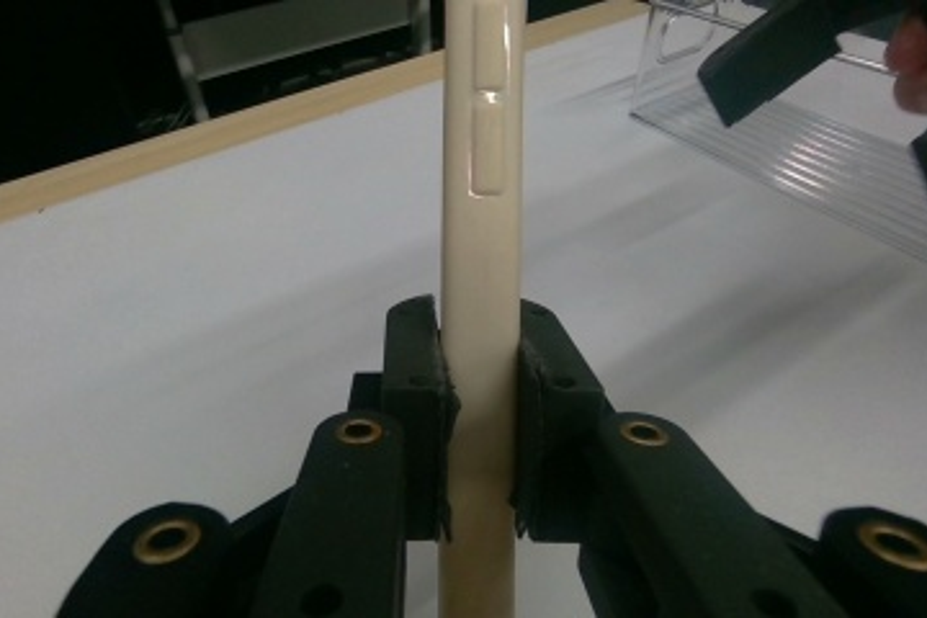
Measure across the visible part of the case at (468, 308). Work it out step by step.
Actual size ≈ 1.2 cm
Opposite edges: (441, 308), (518, 309)
Size in the image = √((518 − 441)² + (309 − 308)²) = 77 px
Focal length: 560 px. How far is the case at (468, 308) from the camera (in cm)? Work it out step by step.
Distance = focal length × actual size / size in the image = 560 × 1.2 / 77 = 8.7 cm
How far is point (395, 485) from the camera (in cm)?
6.3
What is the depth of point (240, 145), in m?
0.373
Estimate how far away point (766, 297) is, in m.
0.250
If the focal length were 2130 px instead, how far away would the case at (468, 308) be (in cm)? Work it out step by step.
Distance = focal length × actual size / size in the image = 2130 × 1.2 / 77 = 33.2 cm
